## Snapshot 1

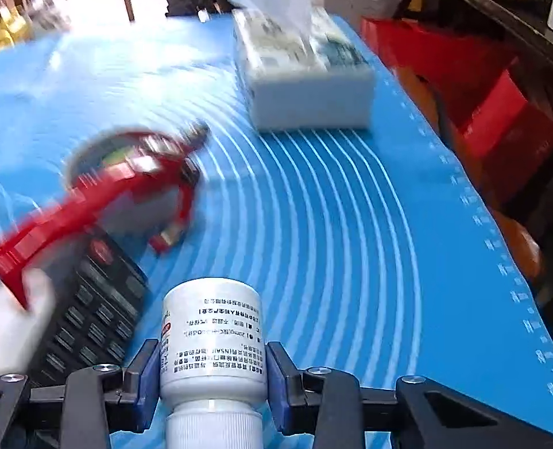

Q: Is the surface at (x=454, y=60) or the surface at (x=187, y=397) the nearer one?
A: The surface at (x=187, y=397) is closest.
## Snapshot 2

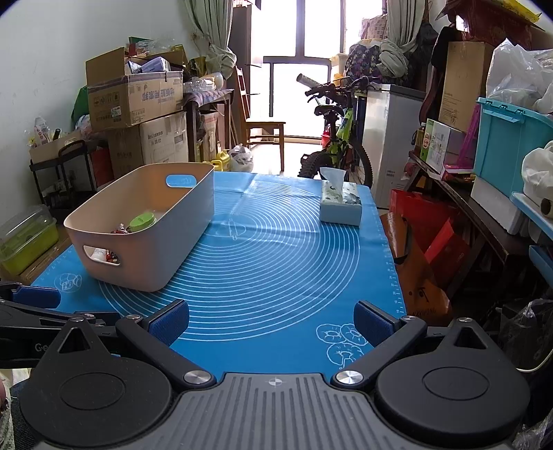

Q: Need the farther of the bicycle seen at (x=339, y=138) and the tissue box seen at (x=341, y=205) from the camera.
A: That would be the bicycle.
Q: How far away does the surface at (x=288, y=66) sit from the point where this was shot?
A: Roughly 2.724 m from the viewpoint.
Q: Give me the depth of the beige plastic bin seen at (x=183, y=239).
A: Its depth is about 0.416 m.
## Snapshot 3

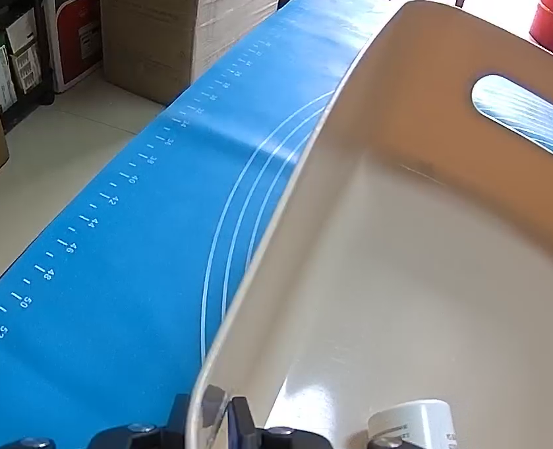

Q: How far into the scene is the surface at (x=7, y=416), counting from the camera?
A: The depth is 0.187 m.
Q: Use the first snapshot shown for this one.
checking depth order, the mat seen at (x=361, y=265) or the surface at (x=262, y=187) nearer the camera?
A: The mat seen at (x=361, y=265), by the look of it.
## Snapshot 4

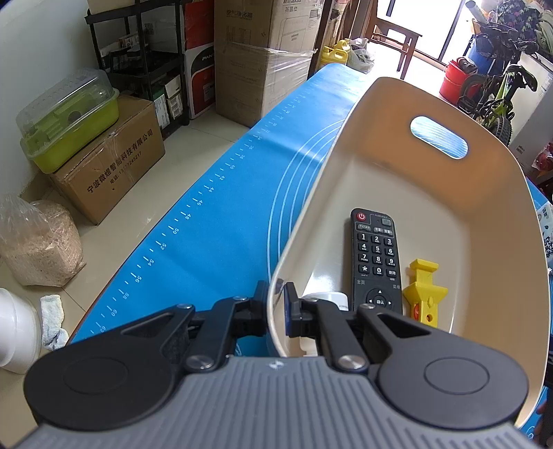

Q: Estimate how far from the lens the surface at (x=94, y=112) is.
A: I'd estimate 0.545 m.
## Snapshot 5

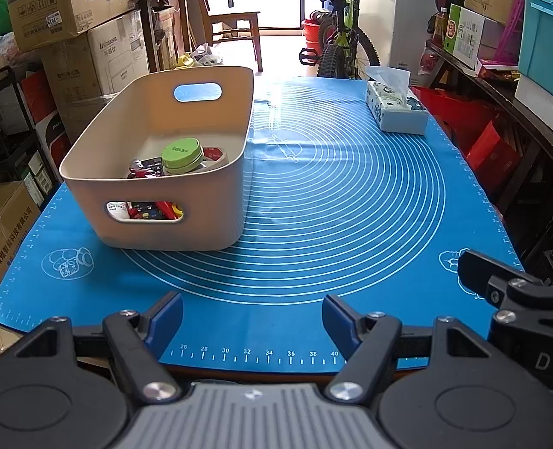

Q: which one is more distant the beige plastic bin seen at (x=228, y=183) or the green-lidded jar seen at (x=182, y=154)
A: I'd go with the green-lidded jar.
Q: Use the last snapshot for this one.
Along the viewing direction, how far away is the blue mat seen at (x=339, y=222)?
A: 0.389 m, roughly.
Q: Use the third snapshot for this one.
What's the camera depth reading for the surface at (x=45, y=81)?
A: Roughly 0.975 m.
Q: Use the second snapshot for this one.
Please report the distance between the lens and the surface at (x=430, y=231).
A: Around 1.027 m.
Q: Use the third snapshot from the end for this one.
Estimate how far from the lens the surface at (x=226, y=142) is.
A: It's about 0.327 m away.
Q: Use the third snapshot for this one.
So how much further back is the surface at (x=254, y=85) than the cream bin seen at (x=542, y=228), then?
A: The surface at (x=254, y=85) is 0.061 m farther back.
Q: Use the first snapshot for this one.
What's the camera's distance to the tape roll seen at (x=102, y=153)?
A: It's roughly 0.283 m from the lens.
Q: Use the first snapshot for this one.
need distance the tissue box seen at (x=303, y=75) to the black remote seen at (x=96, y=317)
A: 0.208 m
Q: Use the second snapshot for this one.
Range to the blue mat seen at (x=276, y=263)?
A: Around 0.450 m.
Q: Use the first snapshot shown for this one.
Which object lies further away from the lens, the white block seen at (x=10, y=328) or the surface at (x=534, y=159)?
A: My answer is the surface at (x=534, y=159).
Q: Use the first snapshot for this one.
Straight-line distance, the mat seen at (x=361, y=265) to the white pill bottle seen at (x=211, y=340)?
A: Approximately 0.138 m.
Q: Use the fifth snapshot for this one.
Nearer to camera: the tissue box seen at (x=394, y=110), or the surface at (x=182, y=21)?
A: Should be the tissue box seen at (x=394, y=110).
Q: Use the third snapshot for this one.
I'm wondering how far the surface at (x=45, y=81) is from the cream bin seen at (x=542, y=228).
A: Approximately 1.008 m.
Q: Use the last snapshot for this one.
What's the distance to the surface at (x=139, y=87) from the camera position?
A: The camera is 0.457 m from the surface at (x=139, y=87).
